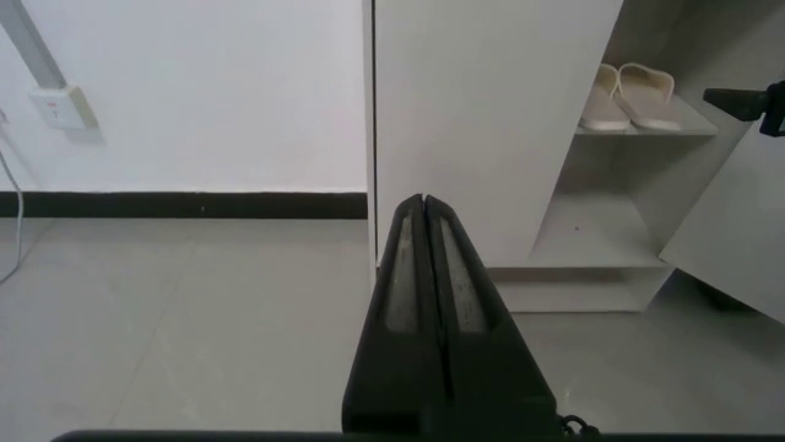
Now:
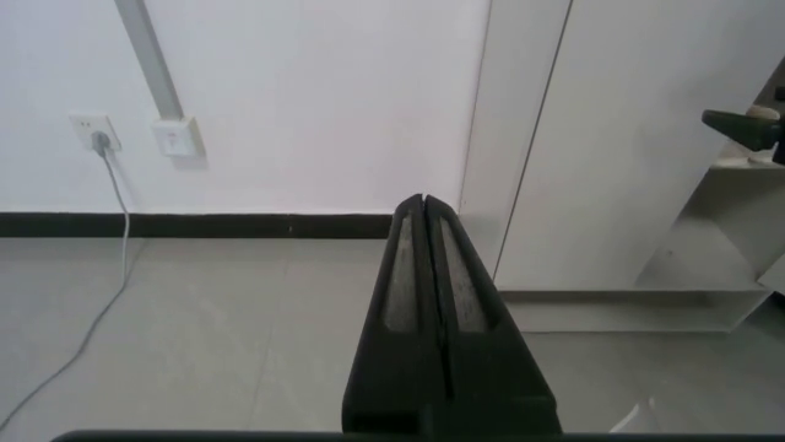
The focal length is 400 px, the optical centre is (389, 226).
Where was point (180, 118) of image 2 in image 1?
[62, 87]
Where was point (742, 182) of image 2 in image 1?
[649, 153]
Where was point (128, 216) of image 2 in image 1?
[21, 195]
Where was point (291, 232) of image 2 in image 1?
[200, 211]
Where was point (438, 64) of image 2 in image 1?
[322, 28]
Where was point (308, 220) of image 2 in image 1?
[215, 198]
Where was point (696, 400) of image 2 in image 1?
[596, 382]
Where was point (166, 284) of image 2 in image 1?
[62, 263]
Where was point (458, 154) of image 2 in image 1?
[360, 126]
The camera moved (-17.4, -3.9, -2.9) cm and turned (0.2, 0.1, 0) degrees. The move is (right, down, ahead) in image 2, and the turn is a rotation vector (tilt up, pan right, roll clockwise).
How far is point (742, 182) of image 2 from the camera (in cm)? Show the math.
Same point in image 1: (649, 153)
Lens distortion: too large to triangulate
Estimated depth ≈ 63.5 cm
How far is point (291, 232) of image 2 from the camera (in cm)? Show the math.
Same point in image 1: (200, 211)
Lens distortion: small
With the camera's turn undone = (200, 211) rotated by (-0.2, -0.1, 0) degrees = (199, 212)
Shift in x = 199 - 291 = -92 px
Pixels from centre = 199 - 389 = -190 px
Depth = (focal length × move right - pixels from centre × move ahead) / shift = (400 × (-17.4) - (-190) × (-2.9)) / (-92) = (-6960 - 551) / (-92) = -7511 / (-92) = 81.6 cm
